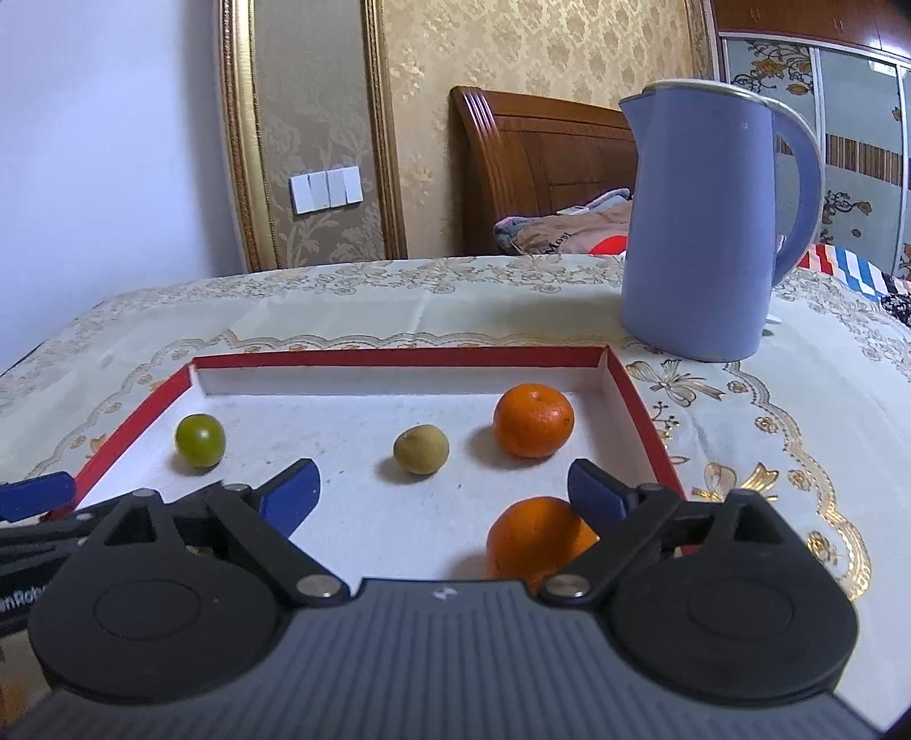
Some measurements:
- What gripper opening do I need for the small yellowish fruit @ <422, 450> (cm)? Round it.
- 3 centimetres
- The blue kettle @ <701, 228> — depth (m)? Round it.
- 0.28 metres
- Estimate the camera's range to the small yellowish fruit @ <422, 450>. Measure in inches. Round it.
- 9 inches
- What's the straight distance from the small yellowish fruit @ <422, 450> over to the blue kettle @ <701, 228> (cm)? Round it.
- 27 centimetres
